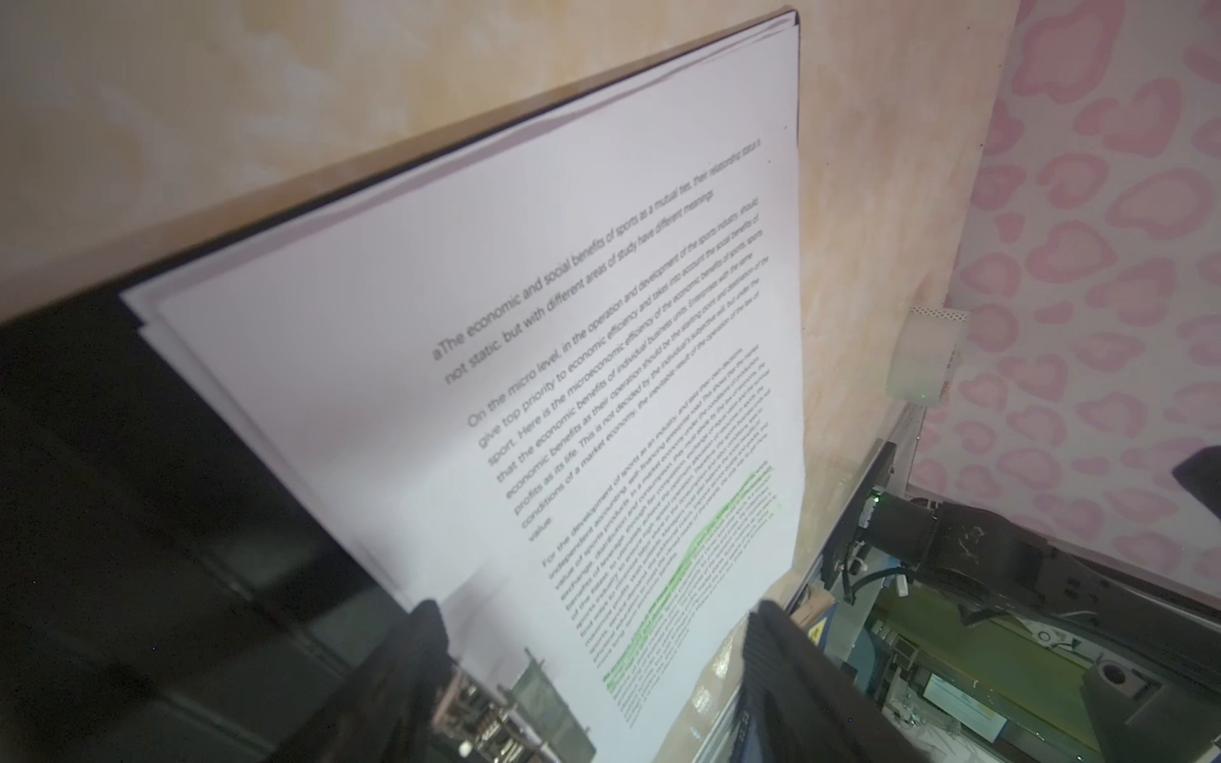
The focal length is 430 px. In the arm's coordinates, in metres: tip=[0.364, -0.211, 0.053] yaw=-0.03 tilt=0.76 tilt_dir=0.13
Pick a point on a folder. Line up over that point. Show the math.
Folder: at (131, 494)
Spot straight below the gripper: (491, 532)
Gap right in the picture ≈ -0.061 m
Gap up in the picture ≈ 0.040 m
Picture right, in the arm's axes = (cos(yaw), sin(yaw)) = (cos(-0.03), sin(-0.03)) = (1.000, -0.030)
Picture up, in the arm's axes = (-sin(yaw), cos(yaw)) = (0.030, 1.000)
Move = gap right × picture right + gap up × picture up = -0.061 × (1.000, -0.030) + 0.040 × (0.030, 1.000) = (-0.060, 0.042) m
Target = tip + move = (0.364, -0.211) + (-0.060, 0.042) = (0.304, -0.169) m
Distance to move = √((-0.060)² + 0.042²) = 0.073 m
Lined up before moving (within 0.02 m)? 0.073 ≥ 0.02, so no
